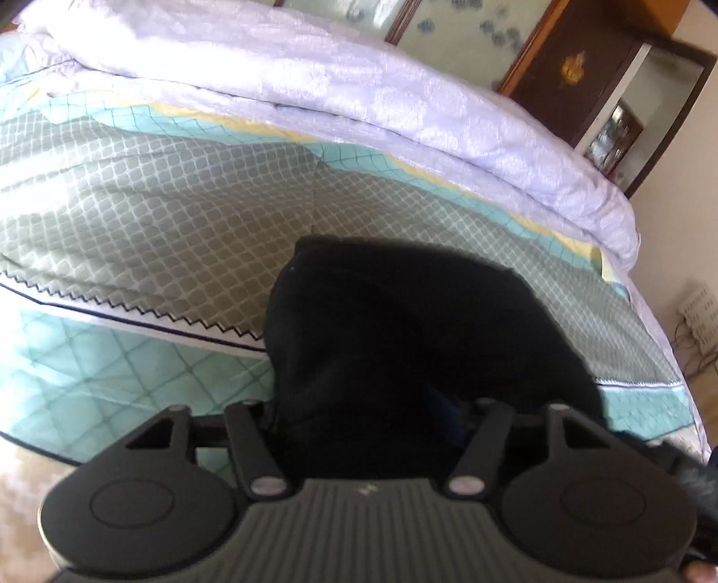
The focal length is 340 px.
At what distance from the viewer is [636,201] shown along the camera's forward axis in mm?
1302

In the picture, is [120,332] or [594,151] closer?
[120,332]

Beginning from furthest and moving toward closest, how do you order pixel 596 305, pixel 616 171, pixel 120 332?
pixel 616 171, pixel 596 305, pixel 120 332

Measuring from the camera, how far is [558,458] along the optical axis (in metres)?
0.062

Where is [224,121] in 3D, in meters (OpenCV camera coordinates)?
(-0.174, -0.226, 0.331)

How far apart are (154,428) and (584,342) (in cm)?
40.8

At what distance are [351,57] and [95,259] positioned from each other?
0.592m

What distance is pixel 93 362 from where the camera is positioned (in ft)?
0.406

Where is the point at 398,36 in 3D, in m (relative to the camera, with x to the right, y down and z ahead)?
(0.144, -1.321, 1.222)

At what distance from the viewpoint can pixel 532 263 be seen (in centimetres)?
39.7

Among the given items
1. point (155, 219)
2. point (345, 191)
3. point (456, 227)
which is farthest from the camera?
point (456, 227)

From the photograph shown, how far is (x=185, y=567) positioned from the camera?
3.5cm

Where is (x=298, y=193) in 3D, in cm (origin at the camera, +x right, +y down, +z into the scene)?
(-6.2, -10.2, 28.1)

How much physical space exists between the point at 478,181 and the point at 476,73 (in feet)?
4.286

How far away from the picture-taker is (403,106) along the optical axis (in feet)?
1.741

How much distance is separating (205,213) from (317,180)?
0.420 ft

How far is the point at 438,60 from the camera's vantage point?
1304mm

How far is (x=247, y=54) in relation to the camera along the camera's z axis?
424mm

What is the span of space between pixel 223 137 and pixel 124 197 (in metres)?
0.146

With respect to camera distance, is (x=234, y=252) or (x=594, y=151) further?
(x=594, y=151)

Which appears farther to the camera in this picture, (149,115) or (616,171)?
(616,171)

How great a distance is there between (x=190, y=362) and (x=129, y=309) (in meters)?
0.050

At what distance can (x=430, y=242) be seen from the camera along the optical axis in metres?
0.321
